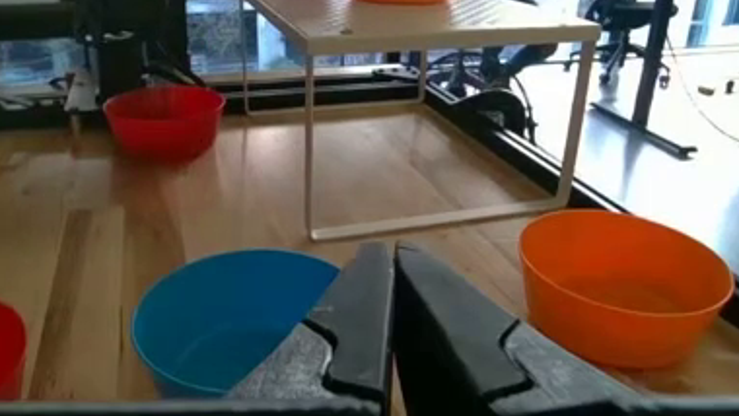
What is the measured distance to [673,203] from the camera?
2325 millimetres

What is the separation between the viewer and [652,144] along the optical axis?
287.4 centimetres

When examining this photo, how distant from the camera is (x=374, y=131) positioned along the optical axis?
0.707m

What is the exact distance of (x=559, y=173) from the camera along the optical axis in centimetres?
57.6

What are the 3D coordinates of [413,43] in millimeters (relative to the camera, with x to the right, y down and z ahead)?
(30, -112, 436)

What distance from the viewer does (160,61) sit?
736mm

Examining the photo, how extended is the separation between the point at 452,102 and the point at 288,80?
21.3 centimetres

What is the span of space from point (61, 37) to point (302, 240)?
805mm

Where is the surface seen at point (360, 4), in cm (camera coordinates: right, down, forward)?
(-0.8, -17.2, 53.8)

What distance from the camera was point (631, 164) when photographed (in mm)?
2646

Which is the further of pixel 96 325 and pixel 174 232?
pixel 174 232

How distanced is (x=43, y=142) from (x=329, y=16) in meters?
0.355

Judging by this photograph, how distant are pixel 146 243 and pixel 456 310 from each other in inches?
16.92

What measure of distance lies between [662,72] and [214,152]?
3.527 meters

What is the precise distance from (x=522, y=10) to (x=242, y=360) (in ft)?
1.162

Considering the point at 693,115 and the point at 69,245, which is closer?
the point at 69,245

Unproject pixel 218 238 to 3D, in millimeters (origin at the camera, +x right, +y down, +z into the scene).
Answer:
(-114, 22, 484)

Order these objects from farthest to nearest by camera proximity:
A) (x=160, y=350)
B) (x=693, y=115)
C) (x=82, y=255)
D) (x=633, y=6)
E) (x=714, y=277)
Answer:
(x=693, y=115), (x=633, y=6), (x=82, y=255), (x=714, y=277), (x=160, y=350)

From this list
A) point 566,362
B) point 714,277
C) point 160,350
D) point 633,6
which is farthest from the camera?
point 633,6

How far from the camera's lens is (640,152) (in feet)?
9.159

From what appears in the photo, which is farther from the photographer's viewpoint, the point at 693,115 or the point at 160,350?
the point at 693,115

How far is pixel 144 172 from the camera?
0.588 meters

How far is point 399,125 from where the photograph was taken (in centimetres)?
72.3
